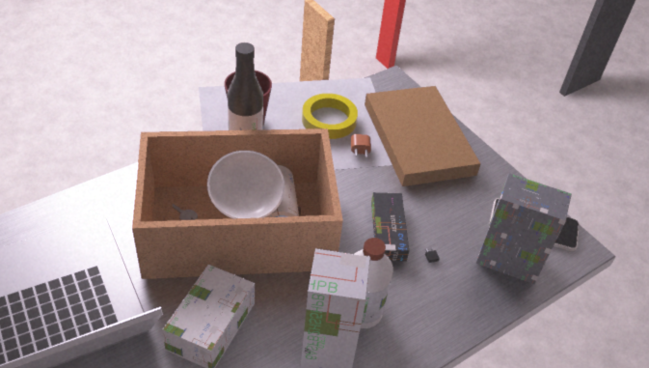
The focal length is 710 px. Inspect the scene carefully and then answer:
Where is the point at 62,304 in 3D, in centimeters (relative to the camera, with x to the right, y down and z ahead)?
(-37.8, 17.4, 102.5)

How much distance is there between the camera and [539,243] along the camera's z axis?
106.6 centimetres

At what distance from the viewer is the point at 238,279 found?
3.374 feet

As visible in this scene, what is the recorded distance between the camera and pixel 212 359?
962 mm

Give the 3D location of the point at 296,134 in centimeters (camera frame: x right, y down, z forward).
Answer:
(-4.6, -8.0, 115.7)

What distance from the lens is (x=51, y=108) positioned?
271.4 centimetres

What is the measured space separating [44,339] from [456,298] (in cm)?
60.5

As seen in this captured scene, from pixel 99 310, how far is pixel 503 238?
612mm

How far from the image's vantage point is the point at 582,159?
8.995 ft

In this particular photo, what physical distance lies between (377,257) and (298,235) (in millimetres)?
146

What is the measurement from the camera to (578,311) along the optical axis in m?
2.243

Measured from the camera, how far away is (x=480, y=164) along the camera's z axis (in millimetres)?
1270

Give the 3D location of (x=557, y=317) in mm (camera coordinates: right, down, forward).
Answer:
(737, 420, 2221)

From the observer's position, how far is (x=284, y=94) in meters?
1.410

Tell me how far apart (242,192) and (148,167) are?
159mm

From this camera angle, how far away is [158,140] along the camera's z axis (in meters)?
1.133

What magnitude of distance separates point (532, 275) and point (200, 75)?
2.074 metres

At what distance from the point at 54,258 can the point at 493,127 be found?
208.9 centimetres
